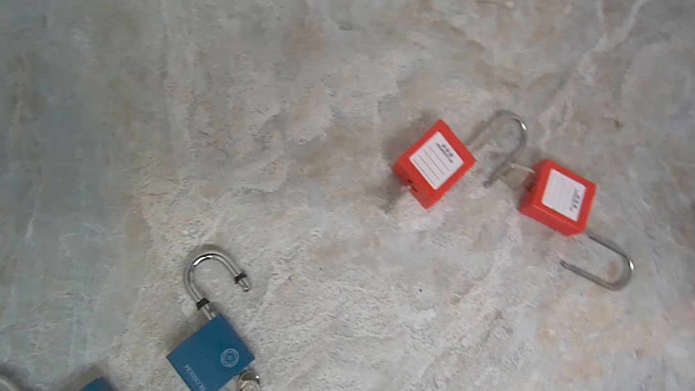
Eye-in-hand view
Q: The blue padlock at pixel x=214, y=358: which way does the red lock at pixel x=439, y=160 have to move to get there, right or left?
A: left
Q: If the robot picked up the blue padlock and carried it over to the red lock, would it move up or down in the image?
A: up
Q: Is the red lock too wide for the jaws at an opening of 100 millimeters?
A: no
